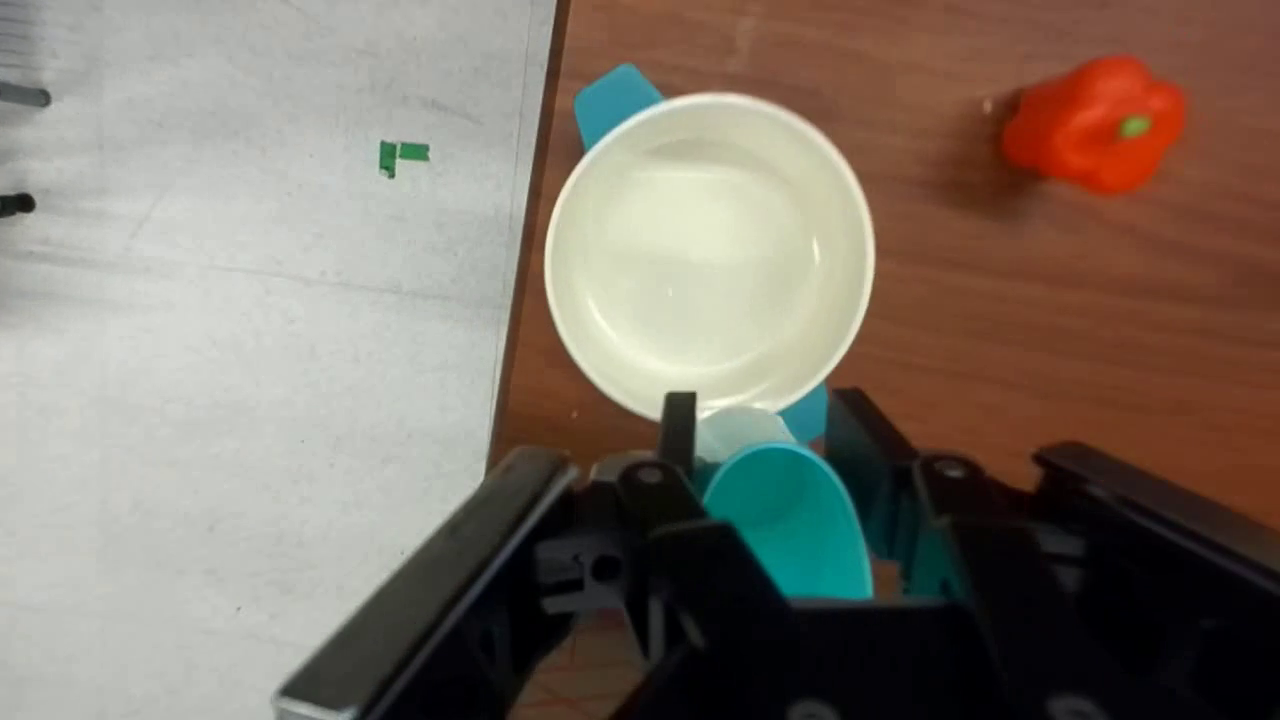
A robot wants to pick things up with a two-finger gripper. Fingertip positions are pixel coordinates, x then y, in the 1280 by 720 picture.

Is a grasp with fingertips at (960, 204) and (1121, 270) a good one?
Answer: No

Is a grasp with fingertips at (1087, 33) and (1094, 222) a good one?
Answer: Yes

